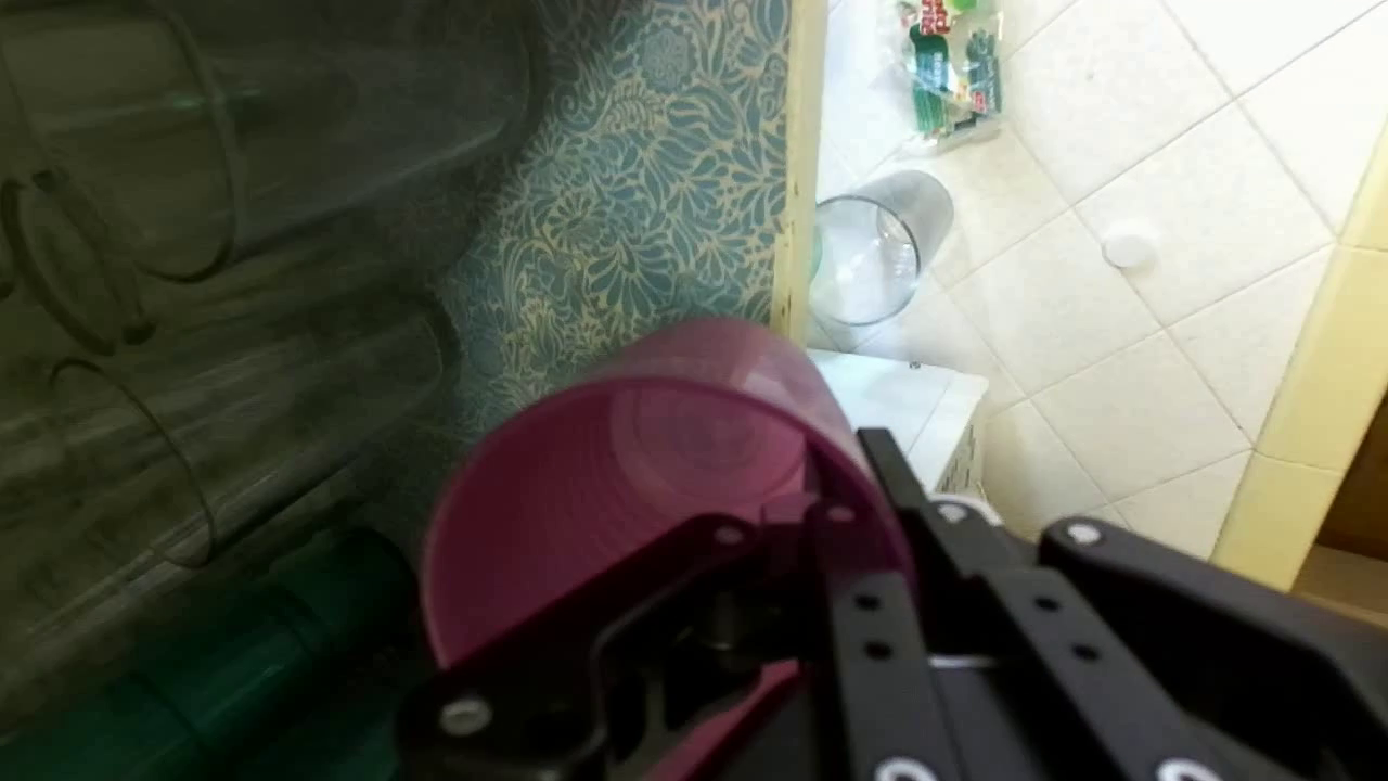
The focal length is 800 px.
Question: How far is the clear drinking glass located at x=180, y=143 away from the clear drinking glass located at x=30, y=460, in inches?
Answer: ~8 inches

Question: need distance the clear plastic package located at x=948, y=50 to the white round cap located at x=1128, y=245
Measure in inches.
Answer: ~7 inches

